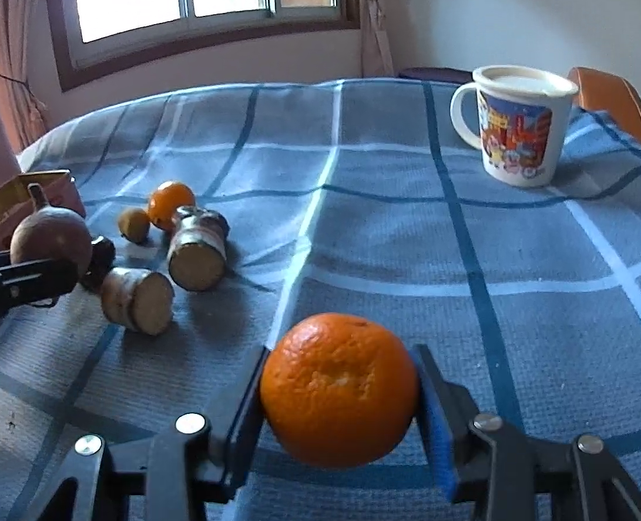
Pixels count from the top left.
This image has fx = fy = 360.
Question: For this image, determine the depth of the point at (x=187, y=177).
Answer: About 33.3 cm.

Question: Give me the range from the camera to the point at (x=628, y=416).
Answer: About 10.7 cm.

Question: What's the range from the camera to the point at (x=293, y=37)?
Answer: About 167.4 cm.

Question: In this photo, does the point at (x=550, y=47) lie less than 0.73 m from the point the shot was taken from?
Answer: No.

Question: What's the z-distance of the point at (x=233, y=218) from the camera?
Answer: About 26.4 cm.

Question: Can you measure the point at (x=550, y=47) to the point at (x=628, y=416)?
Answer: About 241.9 cm.

